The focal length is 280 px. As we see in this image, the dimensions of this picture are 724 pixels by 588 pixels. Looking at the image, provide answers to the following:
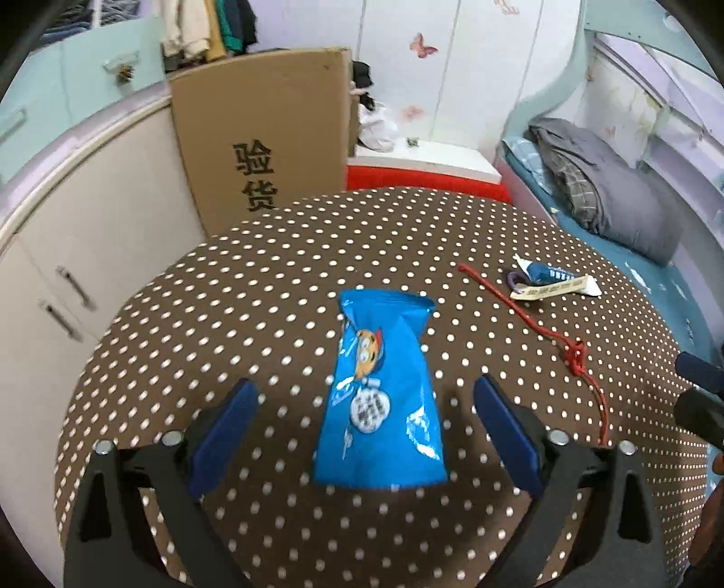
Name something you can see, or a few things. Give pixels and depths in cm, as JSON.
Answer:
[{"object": "brown dotted table", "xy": [280, 280], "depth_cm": 16.3}, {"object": "blue snack wrapper", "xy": [383, 388], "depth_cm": 11.5}]

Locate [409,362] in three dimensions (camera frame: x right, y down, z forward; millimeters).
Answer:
(20, 27, 119)

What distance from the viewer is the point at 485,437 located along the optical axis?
0.373 feet

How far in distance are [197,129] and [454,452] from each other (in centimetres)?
78.3

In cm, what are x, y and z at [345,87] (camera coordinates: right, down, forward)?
(-4.1, -48.7, 49.0)

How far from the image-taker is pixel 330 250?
181 mm

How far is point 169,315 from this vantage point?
14.2 centimetres

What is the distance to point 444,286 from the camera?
0.171 meters

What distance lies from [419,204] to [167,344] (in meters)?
0.215

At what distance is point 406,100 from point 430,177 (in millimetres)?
446

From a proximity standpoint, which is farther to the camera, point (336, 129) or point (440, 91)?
point (440, 91)

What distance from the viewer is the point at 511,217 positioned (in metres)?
0.232

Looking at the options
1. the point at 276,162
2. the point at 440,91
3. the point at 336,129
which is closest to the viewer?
the point at 336,129

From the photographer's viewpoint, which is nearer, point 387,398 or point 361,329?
point 387,398

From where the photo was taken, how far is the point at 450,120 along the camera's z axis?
1.102 m

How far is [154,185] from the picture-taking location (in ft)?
1.619

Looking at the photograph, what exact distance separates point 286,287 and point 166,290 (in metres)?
0.085

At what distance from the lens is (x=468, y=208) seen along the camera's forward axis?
0.229 metres
